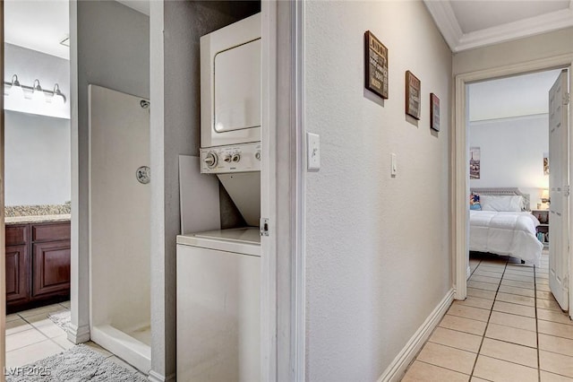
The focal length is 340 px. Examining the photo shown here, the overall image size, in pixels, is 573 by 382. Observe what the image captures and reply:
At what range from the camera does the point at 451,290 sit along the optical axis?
3154 millimetres

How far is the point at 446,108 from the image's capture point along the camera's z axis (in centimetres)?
301

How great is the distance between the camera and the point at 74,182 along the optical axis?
236 cm

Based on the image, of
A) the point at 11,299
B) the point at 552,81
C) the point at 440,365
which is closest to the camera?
the point at 440,365

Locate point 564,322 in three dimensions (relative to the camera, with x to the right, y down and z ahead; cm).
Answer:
(220, 104, 267)

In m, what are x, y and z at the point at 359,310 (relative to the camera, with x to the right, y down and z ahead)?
(0.32, 0.52, 1.46)

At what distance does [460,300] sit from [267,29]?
311 centimetres

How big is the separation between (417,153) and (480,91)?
391 cm

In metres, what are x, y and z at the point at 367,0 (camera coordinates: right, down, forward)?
(0.38, -0.89, 1.57)

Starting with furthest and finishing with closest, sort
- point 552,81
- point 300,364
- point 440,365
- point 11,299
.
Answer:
point 552,81
point 11,299
point 440,365
point 300,364

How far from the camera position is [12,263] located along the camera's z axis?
2861mm

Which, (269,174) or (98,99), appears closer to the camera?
(269,174)

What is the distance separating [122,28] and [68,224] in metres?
1.86

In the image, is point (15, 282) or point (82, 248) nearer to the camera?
point (82, 248)

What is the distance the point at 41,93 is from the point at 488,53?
4.41 meters

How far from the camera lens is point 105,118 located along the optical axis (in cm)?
241

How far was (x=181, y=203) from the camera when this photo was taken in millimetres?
1700

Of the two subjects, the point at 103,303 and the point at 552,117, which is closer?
the point at 103,303

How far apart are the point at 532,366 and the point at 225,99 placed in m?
2.34

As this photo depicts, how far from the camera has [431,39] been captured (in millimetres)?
2547

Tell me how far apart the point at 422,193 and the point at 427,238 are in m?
0.35

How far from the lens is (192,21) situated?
180 centimetres

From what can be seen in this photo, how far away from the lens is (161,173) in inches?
65.4
